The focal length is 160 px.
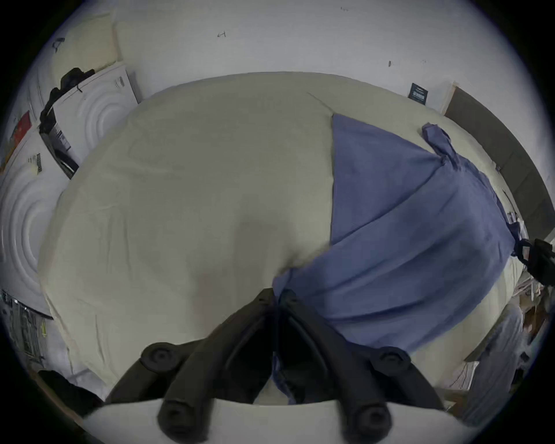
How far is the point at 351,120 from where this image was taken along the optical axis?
0.778 feet

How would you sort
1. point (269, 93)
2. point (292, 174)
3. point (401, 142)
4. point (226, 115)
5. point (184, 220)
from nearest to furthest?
point (184, 220) < point (292, 174) < point (401, 142) < point (226, 115) < point (269, 93)

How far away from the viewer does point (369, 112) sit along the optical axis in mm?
288

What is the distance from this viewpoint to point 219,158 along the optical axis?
18.7 cm

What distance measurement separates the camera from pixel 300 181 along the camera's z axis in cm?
16.6

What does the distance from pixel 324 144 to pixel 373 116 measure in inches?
8.52

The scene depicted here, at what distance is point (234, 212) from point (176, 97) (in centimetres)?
62.2

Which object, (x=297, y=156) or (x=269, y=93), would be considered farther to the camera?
(x=269, y=93)

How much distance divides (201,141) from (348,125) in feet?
0.777

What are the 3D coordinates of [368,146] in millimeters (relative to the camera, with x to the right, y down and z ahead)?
(137, -116, 207)

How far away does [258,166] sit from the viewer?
177 mm

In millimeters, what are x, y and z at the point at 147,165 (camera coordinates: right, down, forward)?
(-205, -90, 193)

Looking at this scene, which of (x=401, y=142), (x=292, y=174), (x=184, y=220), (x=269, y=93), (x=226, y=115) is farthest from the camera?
(x=269, y=93)

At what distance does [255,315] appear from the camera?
0.078 meters

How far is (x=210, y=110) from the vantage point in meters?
0.277

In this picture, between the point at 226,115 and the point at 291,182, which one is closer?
the point at 291,182

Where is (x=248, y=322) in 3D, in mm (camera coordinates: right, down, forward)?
(-15, 50, 72)

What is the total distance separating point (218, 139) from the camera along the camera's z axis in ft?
0.692

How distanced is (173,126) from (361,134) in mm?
356

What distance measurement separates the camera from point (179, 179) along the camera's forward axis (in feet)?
0.564

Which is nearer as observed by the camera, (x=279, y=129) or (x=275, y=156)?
(x=275, y=156)

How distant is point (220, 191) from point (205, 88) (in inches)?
22.30

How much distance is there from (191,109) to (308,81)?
42.3 centimetres
